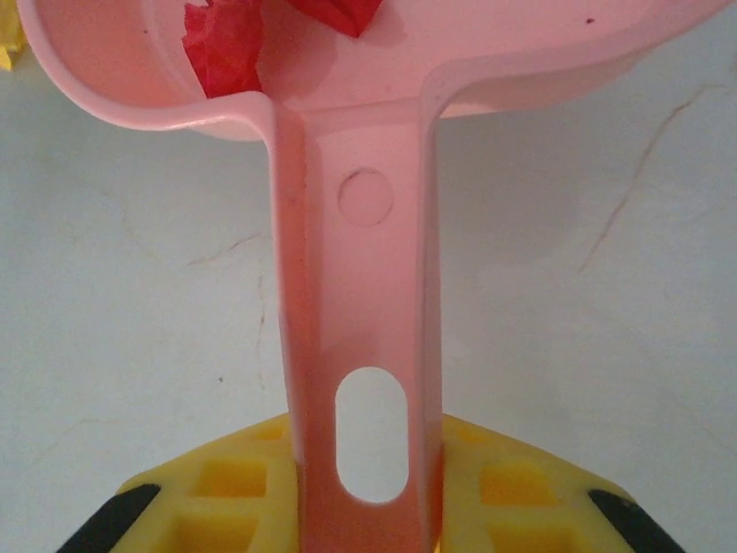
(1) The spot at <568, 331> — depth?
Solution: 153 mm
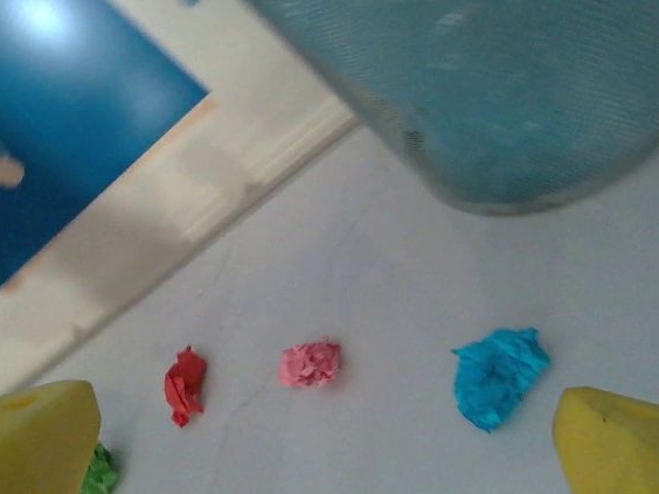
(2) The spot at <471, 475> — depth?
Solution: 266 mm
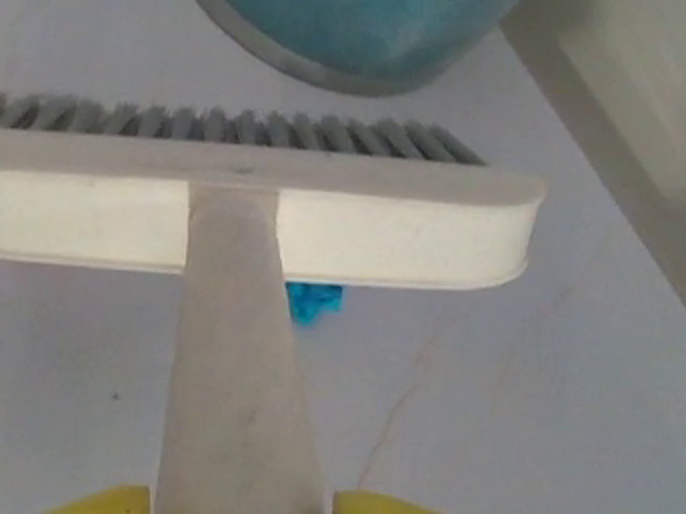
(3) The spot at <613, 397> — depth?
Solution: 462 mm
